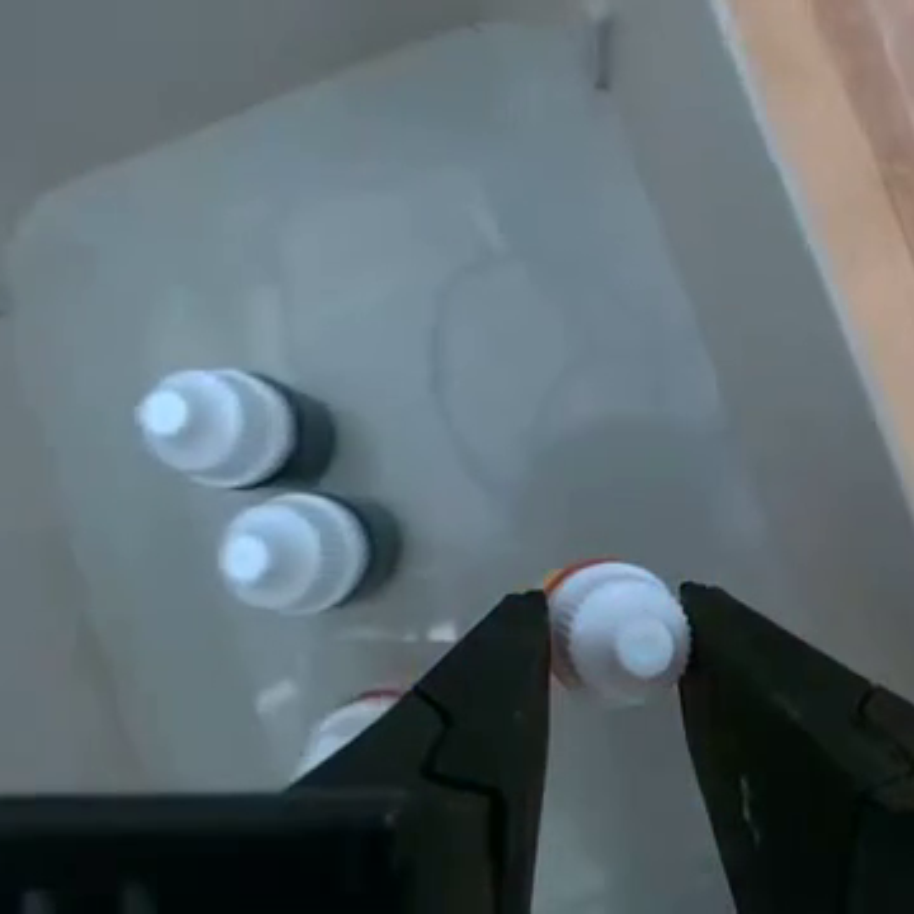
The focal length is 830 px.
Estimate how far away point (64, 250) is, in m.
0.154
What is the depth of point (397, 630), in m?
0.148
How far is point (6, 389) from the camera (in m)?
0.155
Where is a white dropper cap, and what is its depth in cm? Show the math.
Pixel: (620, 635)
Edge pixels: (615, 561), (626, 705)
Span in the image = sqrt((626 - 615)^2 + (705 - 561)^2) = 144 px
Actual span ≈ 1.7 cm
Depth = focal length * actual span / span in the image = 830 * 1.7 / 144 = 9.8 cm
